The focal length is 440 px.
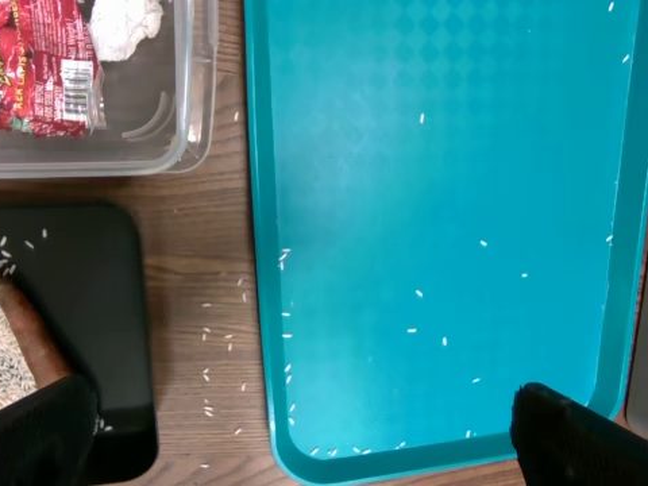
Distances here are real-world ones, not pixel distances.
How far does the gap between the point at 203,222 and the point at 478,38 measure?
0.231 m

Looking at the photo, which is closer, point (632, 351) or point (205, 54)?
point (205, 54)

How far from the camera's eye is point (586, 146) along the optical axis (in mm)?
346

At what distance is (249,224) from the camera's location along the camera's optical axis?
0.305 metres

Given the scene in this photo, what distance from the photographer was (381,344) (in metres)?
0.342

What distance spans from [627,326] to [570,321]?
4.7cm

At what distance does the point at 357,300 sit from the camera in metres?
0.330

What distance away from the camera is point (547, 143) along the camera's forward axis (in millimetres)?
338

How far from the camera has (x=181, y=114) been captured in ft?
0.907

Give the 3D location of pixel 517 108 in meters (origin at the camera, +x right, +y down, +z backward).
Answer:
(0.142, -0.099, -0.327)

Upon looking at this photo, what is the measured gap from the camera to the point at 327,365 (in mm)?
336

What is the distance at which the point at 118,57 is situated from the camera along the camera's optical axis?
24.9 cm

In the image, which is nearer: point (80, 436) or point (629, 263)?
point (80, 436)

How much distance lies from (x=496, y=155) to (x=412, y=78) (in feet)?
0.283

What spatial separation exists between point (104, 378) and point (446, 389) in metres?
0.264

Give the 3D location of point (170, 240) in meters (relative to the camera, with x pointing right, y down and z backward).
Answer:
(-0.105, -0.001, -0.297)

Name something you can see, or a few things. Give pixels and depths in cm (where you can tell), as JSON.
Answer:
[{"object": "teal tray", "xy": [452, 203], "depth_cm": 33.1}, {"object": "sausage stick", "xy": [31, 336], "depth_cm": 27.3}, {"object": "clear tub", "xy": [189, 122]}, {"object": "red wrapper", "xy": [20, 68], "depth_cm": 22.9}, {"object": "black tray", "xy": [103, 297], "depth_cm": 29.3}, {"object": "crumpled napkin", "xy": [128, 24], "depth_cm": 24.7}]

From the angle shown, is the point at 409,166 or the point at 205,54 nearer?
the point at 205,54
